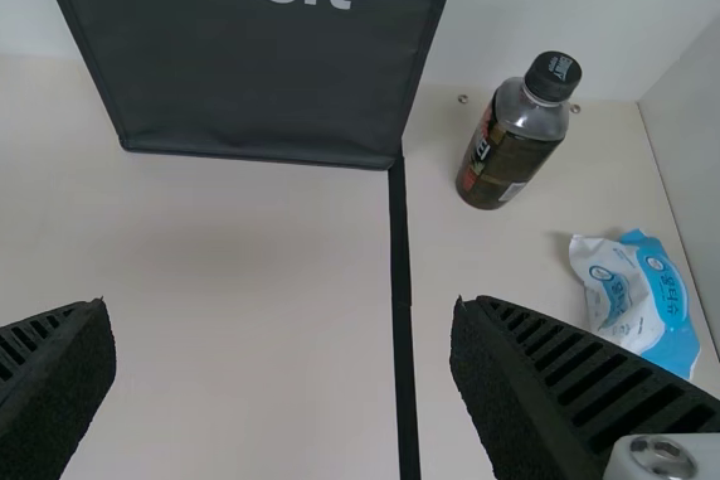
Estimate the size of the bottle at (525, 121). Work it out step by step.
Actual span ≈ 16.4 cm
Endpoints: (482, 209), (560, 53)
Apparent span = √((560 − 482)² + (209 − 53)²) = 174 px
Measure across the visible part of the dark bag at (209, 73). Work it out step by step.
Actual span ≈ 28.9 cm
Endpoints: (91, 73), (419, 73)
Apparent span = 419 − 91 = 328 px
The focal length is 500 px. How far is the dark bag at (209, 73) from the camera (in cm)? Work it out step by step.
Distance = focal length × actual span ÷ apparent span = 500 × 28.9 ÷ 328 = 44.1 cm
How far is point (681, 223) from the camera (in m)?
0.53
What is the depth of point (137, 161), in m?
0.52
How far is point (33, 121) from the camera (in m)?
0.53
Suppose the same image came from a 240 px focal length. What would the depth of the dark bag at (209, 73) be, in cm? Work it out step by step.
Distance = focal length × actual span ÷ apparent span = 240 × 28.9 ÷ 328 = 21.1 cm
